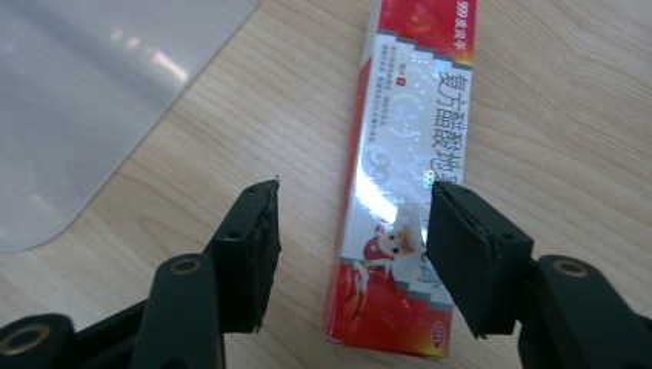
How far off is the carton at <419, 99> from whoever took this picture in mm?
126 mm

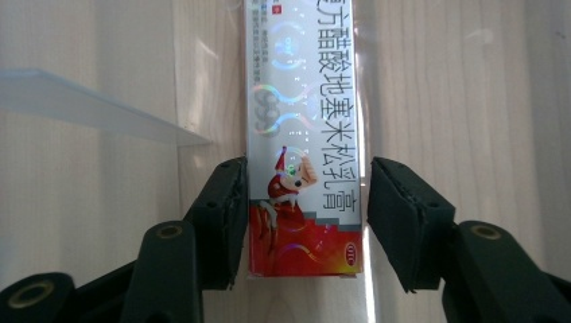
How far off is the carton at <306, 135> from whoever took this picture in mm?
90 mm

